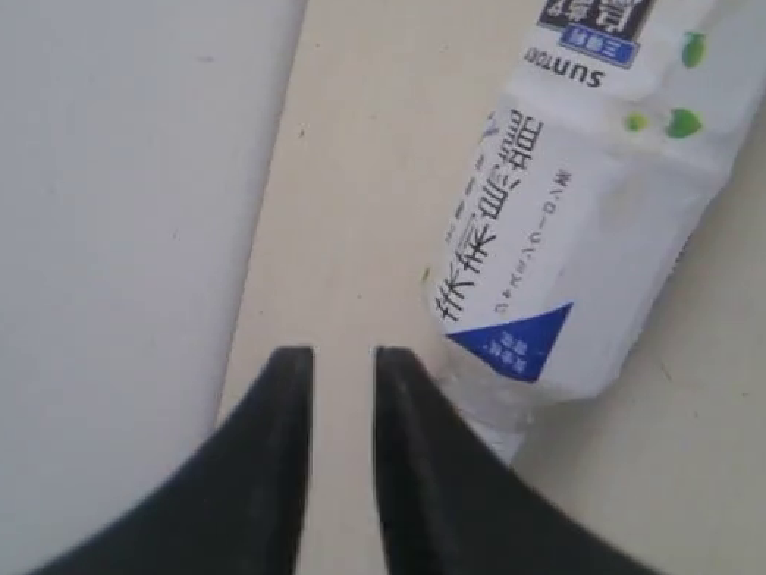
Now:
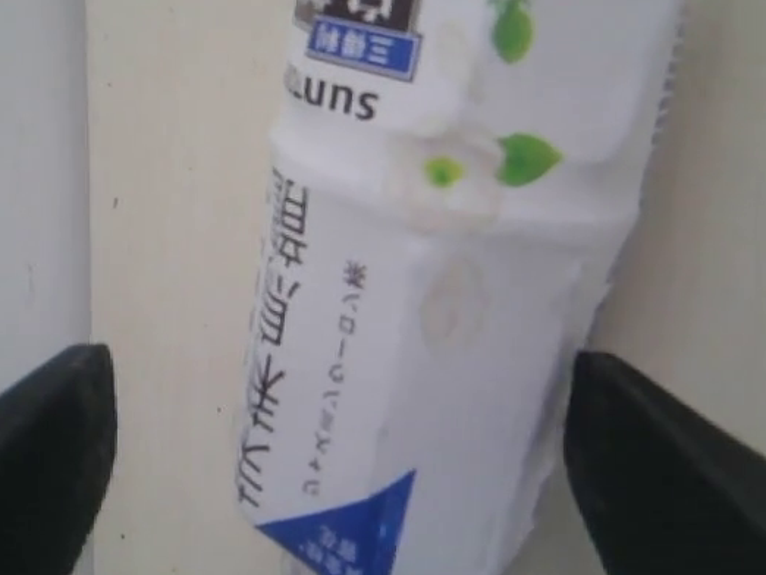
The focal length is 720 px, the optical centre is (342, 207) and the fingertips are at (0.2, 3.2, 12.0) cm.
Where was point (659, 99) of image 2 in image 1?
[755, 112]
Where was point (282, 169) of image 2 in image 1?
[522, 110]
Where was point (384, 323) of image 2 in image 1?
[577, 209]
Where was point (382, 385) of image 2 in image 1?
[565, 246]
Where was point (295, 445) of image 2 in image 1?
[494, 281]
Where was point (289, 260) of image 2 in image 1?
[516, 166]
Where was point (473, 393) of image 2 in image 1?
[619, 260]
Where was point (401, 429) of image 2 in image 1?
[573, 274]
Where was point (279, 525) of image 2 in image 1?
[469, 333]
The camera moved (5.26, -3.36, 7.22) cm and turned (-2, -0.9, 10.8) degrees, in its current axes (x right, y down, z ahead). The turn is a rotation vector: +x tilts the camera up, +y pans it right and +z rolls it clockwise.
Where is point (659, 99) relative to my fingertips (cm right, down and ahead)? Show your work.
Match in image 1: (755, 112)
Lens distortion: small
With the camera's turn undone = (755, 112) rotated by (2, 0.9, -10.8) degrees = (745, 7)
Shift in y = 7 - 99 = -92 px
Pixels from centre = 7 - 207 = -200 px
Depth = (focal length * move down - pixels from centre * move ahead) / shift = (720 * (-3.36) - (-200) * 7.22) / (-92) = (-2419.2 - (-1444)) / (-92) = -975.2 / (-92) = 10.6 cm
Right of the camera = (x - centre x) * depth / focal length = (659 - 342) * 10.6 / 720 = 4.7 cm
Down from the camera = (y - centre y) * depth / focal length = (99 - 207) * 10.6 / 720 = -1.6 cm
Offset = (right, down, depth) - fingertips = (4.7, -1.6, 10.6) - (0.2, 3.2, 12.0) = (4.5, -4.8, -1.4) cm
Would closing now pinch that exact spot? no
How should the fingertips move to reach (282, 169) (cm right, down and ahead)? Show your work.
Match in image 1: (522, 110)
Lens distortion: small
With the camera's turn undone = (522, 110) rotated by (2, 0.9, -10.8) degrees = (511, 51)
Shift in x = 511 - 282 = 229 px
Pixels from centre = 511 - 342 = 169 px
Depth = (focal length * move right - pixels from centre * move ahead) / shift = (720 * 5.26 - 169 * 7.22) / 229 = (3787.2 - 1220.18) / 229 = 2567.02 / 229 = 11.2 cm
Right of the camera = (x - centre x) * depth / focal length = (282 - 342) * 11.2 / 720 = -0.9 cm
Down from the camera = (y - centre y) * depth / focal length = (169 - 207) * 11.2 / 720 = -0.6 cm
Offset = (right, down, depth) - fingertips = (-0.9, -0.6, 11.2) - (0.2, 3.2, 12.0) = (-1.1, -3.8, -0.8) cm
Would closing now pinch that exact spot? no
